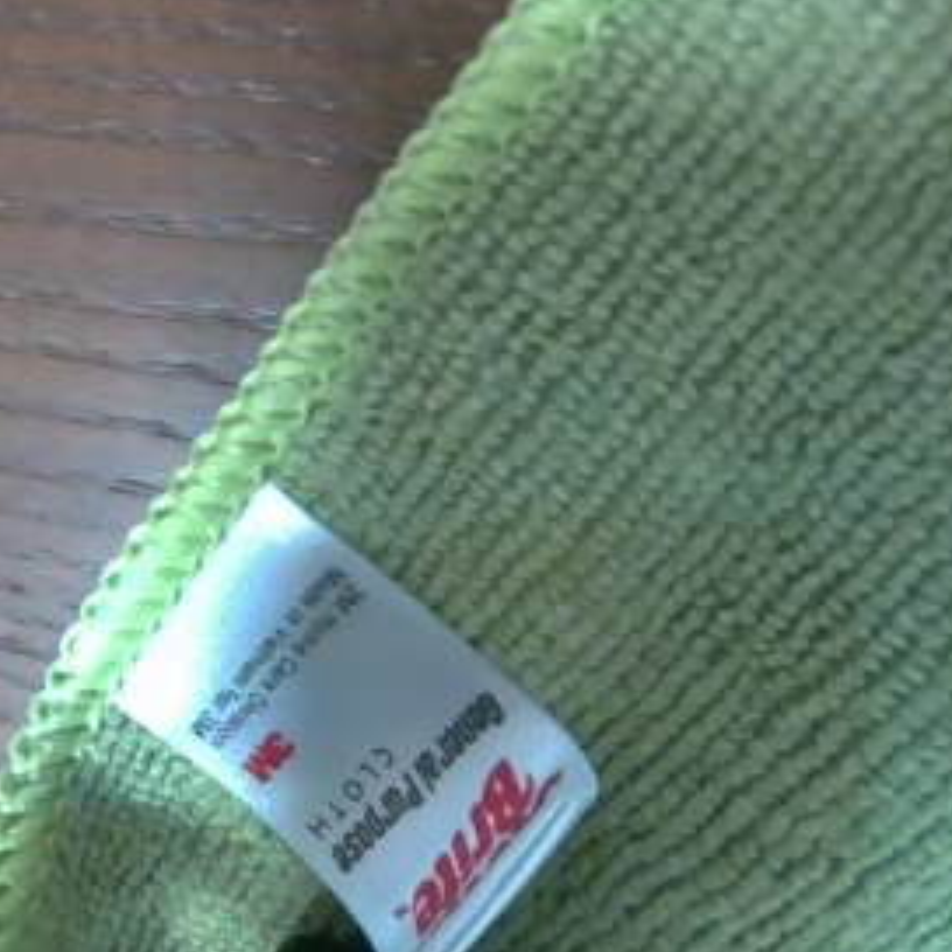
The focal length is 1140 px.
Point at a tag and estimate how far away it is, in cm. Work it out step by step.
Location: (351, 750)
Edge pixels: (167, 626), (499, 911)
Size in the image = sqrt((499 - 167)**2 + (911 - 626)**2) = 438 px
Actual size ~ 3.1 cm
Depth = focal length * actual size / size in the image = 1140 * 3.1 / 438 = 8.1 cm
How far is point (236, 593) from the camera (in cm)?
8.2
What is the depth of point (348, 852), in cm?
8.1
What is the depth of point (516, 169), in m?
0.070
